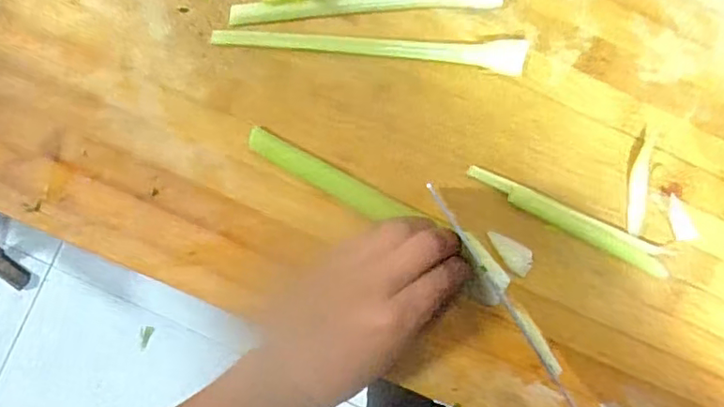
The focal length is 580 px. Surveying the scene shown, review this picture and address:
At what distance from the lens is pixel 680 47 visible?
34.2 centimetres

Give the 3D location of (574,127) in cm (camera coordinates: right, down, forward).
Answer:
(12.7, -4.6, 34.6)

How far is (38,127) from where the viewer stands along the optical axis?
0.327m

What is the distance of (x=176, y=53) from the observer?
12.96 inches

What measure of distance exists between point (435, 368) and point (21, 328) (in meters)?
1.008

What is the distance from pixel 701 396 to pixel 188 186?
13.11 inches

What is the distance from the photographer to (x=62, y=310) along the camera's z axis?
3.576 feet

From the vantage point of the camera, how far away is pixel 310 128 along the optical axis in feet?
1.105

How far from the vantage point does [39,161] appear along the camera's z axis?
328mm

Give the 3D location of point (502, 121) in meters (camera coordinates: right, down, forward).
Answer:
(0.083, -0.049, 0.343)

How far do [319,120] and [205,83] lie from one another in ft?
0.222

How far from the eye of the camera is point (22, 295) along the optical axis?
3.521 ft

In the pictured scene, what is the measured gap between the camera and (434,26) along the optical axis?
1.113 ft

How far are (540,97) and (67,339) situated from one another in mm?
1053

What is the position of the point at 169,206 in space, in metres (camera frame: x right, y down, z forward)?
(-0.111, 0.002, 0.334)

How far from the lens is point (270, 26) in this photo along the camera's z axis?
329 mm

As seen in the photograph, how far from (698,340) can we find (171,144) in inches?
13.22

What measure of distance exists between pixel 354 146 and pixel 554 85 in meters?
0.125
